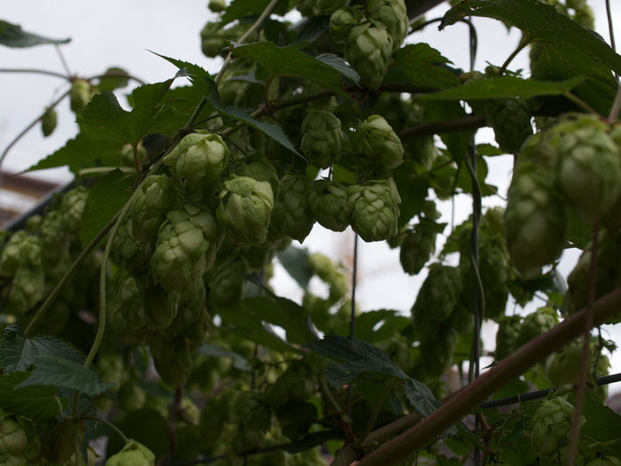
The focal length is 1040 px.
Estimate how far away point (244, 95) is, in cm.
72.3
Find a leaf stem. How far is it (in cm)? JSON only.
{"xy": [67, 278], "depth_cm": 56.1}
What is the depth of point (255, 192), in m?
0.499
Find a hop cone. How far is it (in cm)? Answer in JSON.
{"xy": [534, 220], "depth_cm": 38.0}
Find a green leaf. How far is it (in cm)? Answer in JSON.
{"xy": [502, 88], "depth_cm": 42.1}
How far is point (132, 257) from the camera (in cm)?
54.0
